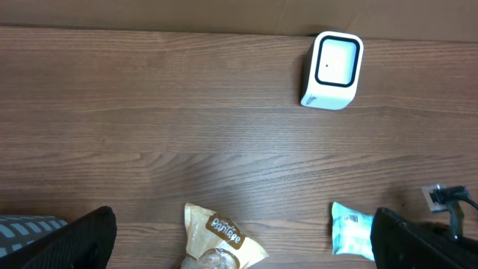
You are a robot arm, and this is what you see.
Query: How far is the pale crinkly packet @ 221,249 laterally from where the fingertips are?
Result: 1.2in to the left
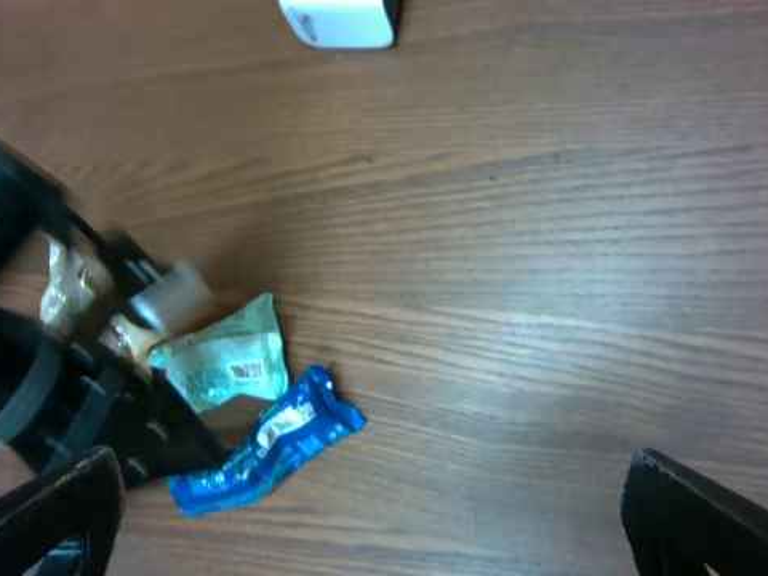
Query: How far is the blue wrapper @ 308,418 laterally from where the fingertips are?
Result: 1.9in to the left
